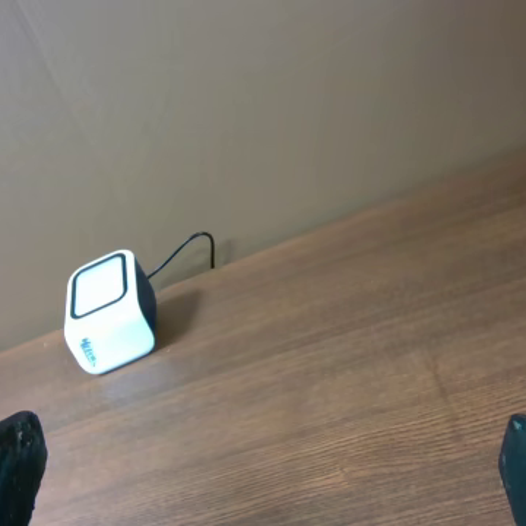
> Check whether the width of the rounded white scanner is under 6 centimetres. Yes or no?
no
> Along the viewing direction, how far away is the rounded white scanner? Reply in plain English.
The depth of the rounded white scanner is 52.7 centimetres.
